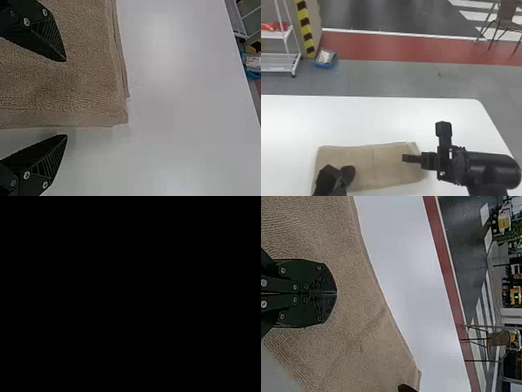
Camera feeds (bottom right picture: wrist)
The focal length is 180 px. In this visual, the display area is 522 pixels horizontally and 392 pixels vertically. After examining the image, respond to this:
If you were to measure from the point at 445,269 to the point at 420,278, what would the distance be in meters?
2.581

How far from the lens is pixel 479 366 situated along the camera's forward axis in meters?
4.236

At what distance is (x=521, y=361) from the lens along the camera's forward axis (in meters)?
7.214

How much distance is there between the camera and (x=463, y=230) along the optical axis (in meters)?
3.862

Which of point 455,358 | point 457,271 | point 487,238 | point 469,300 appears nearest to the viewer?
point 455,358

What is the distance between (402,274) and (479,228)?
19.663ft

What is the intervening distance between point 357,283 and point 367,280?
0.021m

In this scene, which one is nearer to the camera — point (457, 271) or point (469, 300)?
point (457, 271)

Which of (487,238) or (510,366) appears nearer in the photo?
(487,238)

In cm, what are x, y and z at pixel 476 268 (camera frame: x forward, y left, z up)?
(463.2, -227.1, 68.6)

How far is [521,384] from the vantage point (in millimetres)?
6748

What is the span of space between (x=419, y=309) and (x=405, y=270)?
0.356 ft

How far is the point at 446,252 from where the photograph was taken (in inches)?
115.69

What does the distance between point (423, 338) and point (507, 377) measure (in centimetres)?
881.5

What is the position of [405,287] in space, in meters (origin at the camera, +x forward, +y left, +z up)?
(0.401, -0.032, 0.016)

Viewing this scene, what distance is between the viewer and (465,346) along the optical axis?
347.1 cm

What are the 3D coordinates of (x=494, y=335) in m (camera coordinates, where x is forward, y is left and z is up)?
(3.049, -1.816, -0.740)

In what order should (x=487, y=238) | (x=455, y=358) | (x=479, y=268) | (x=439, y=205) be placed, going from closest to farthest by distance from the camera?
(x=455, y=358), (x=439, y=205), (x=479, y=268), (x=487, y=238)

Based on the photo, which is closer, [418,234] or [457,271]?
[418,234]

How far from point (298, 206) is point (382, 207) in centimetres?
18.7

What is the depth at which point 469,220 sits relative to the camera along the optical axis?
14.309ft

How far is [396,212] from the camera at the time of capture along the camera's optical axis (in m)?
0.381

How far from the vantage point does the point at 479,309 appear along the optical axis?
4609mm
